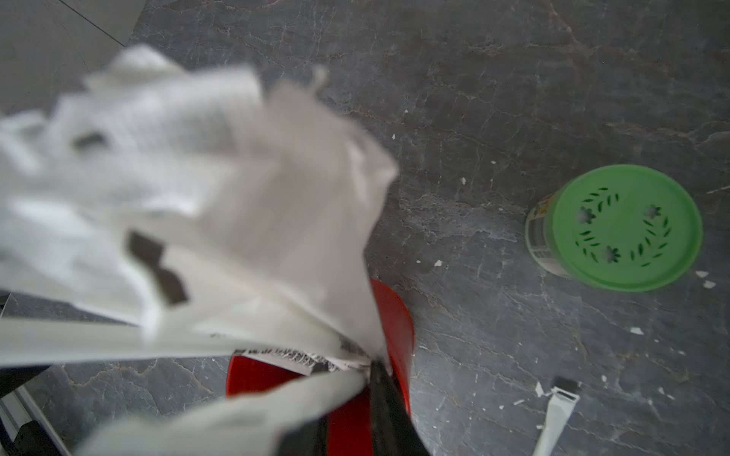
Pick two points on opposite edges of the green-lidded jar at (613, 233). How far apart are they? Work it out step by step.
True size ≈ 6.8 cm
Opposite edges: (604, 288), (625, 164)
Size in pixels = √((625 - 604)² + (288 - 164)²) = 126 px
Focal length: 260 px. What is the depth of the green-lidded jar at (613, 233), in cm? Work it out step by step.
Distance = focal length × true size / size in pixels = 260 × 6.8 / 126 = 14.0 cm
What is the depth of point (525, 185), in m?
0.203
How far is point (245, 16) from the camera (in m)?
0.291
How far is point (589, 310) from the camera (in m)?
0.186
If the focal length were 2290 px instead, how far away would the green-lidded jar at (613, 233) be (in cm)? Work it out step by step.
Distance = focal length × true size / size in pixels = 2290 × 6.8 / 126 = 123.6 cm
